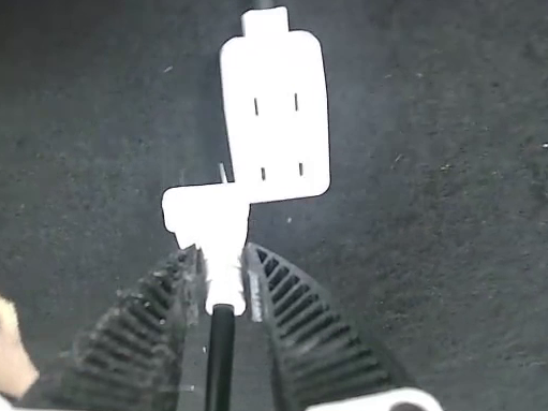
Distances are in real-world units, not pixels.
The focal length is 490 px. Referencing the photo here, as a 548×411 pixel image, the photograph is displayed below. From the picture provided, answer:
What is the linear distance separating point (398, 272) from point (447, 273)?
0.065ft

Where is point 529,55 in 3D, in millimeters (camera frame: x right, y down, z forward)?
(82, -48, 159)

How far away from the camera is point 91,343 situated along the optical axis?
8.7cm

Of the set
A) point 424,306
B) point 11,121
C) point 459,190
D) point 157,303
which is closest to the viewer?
point 157,303

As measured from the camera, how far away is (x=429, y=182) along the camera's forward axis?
0.577 feet

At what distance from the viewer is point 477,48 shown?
156 millimetres

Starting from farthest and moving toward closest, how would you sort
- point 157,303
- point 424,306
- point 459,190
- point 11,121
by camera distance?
1. point 424,306
2. point 459,190
3. point 11,121
4. point 157,303

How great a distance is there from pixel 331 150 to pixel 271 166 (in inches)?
1.16

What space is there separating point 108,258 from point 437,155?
0.404 feet

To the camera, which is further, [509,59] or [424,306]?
[424,306]

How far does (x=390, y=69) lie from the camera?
157 mm

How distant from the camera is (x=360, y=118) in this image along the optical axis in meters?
0.163

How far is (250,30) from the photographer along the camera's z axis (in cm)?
14.0

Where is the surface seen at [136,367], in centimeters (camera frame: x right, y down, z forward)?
(-2.4, 2.8, 8.5)

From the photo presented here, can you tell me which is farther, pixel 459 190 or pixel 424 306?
pixel 424 306

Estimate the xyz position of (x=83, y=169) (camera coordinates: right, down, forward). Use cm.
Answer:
(-6.4, -1.2, 16.2)

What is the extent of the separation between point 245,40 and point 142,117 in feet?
0.142

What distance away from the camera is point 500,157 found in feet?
0.570

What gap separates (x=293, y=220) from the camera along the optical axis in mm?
178

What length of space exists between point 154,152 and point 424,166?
0.093m

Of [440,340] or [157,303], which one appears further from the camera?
[440,340]

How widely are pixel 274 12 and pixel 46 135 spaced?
8.2 centimetres

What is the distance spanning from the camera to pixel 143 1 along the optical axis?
5.56 inches
